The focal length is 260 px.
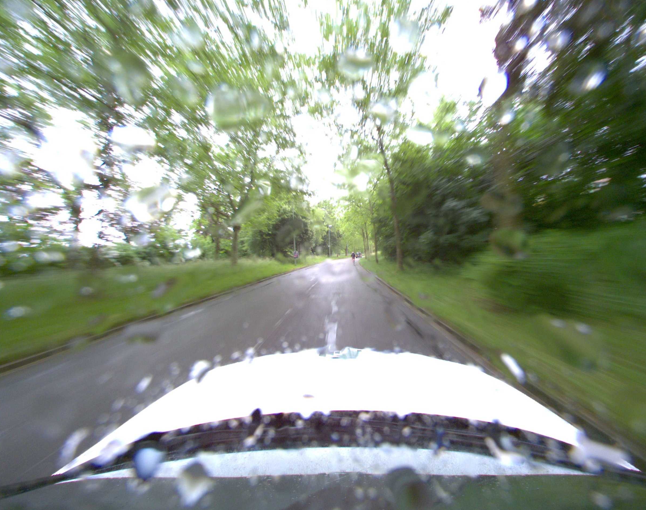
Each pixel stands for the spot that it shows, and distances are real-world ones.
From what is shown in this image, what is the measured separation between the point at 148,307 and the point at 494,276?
8.93m

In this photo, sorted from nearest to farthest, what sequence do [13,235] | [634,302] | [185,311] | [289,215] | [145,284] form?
[634,302] → [185,311] → [145,284] → [13,235] → [289,215]

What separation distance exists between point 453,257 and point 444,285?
219 inches

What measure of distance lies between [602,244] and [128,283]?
15.6m

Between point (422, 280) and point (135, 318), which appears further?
point (422, 280)

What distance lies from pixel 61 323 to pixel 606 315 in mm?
11110

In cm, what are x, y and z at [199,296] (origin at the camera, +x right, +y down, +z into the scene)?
(-446, 150, 981)

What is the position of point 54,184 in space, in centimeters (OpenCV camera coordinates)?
(-1795, -470, 1851)

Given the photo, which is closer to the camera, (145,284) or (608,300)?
(608,300)

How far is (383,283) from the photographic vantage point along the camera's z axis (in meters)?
12.9

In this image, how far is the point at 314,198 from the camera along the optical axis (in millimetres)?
19492

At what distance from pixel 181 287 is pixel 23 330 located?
6.42 metres

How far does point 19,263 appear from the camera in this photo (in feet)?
73.4

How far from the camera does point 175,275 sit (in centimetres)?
1359

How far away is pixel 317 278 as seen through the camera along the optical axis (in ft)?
53.8

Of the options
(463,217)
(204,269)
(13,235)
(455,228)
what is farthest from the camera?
(13,235)

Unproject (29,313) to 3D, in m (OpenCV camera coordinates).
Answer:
(-7.50, 1.47, 7.14)

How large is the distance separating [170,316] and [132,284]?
437 centimetres

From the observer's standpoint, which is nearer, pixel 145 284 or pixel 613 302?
pixel 613 302

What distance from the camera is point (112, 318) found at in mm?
6634

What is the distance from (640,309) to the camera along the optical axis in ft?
12.3

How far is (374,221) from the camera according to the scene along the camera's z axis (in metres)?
25.2

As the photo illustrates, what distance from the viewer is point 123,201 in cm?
3185
